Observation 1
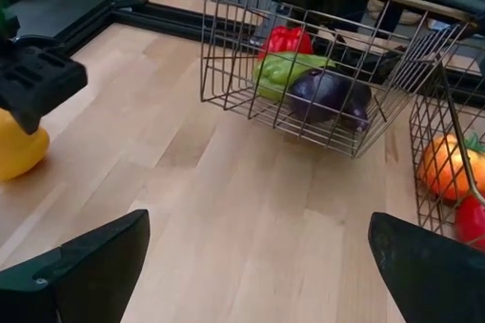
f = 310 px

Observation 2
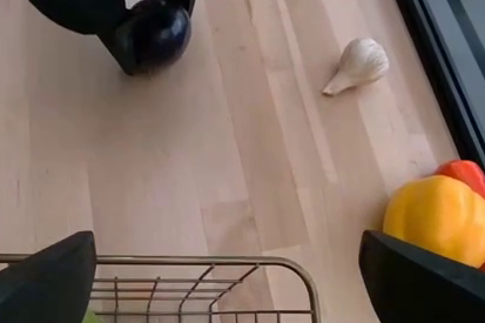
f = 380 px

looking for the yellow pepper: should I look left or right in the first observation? Left
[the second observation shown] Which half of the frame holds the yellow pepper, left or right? Right
